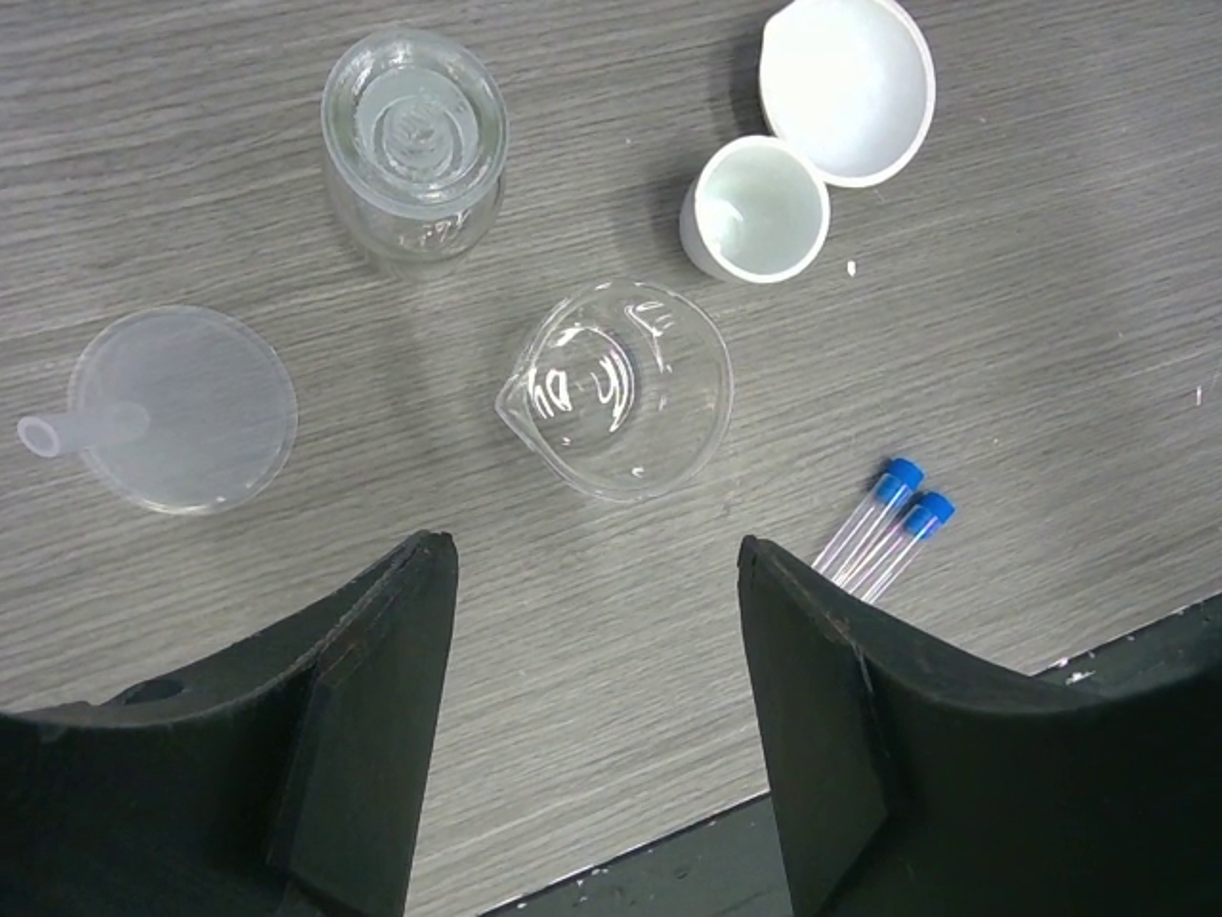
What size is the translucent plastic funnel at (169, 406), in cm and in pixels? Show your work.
True span ≈ 6.3 cm
Edges: (123, 497), (218, 312)
Span in the image = √((218 − 123)² + (497 − 312)²) = 208 px
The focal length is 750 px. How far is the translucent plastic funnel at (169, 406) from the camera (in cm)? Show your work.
Depth = focal length × true span / span in the image = 750 × 6.3 / 208 = 22.7 cm
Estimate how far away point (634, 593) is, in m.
0.272
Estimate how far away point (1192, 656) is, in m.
0.349
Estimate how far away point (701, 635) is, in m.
0.281
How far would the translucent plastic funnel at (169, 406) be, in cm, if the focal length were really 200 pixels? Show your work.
Depth = focal length × true span / span in the image = 200 × 6.3 / 208 = 6.1 cm
